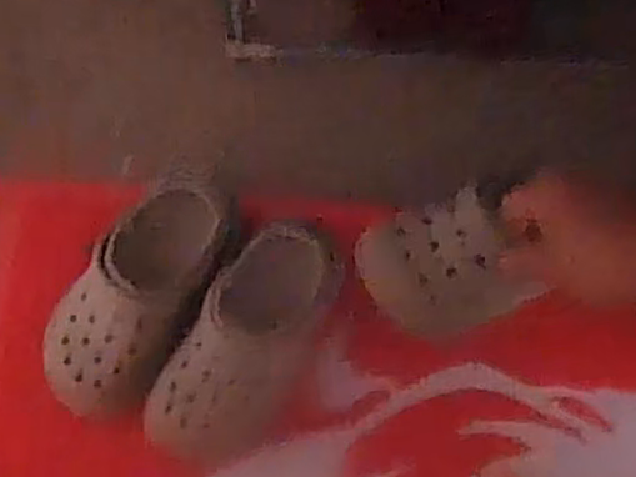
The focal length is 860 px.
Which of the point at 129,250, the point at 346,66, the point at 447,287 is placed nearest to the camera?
the point at 447,287

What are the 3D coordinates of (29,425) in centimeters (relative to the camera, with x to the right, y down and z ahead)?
(-21.1, 13.7, 64.8)

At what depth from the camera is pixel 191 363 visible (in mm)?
595

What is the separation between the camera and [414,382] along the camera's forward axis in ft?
2.06

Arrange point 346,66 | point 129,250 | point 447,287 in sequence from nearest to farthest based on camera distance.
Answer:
point 447,287 < point 129,250 < point 346,66

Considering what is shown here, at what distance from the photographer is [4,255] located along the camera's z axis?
679mm

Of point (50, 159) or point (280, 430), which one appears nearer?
point (280, 430)

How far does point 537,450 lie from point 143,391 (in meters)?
0.29

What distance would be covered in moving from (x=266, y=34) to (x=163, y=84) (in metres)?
0.10

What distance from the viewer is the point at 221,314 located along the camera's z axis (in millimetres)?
593

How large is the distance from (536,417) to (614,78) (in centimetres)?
25.9

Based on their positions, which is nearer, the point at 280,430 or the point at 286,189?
the point at 280,430

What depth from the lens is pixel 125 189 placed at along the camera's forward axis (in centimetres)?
69.1

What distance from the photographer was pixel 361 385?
2.045 feet

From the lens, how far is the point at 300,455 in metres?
0.63

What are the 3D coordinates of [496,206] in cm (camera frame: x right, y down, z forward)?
(11.1, -2.0, 52.7)

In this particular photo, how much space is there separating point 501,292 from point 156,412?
25.1cm

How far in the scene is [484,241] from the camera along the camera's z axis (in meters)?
0.54

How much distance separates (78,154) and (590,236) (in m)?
0.41

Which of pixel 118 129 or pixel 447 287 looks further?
pixel 118 129

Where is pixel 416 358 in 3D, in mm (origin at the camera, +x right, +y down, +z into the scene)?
(72, 88, 628)

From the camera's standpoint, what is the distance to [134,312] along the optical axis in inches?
23.61

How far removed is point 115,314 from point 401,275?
20.1 centimetres
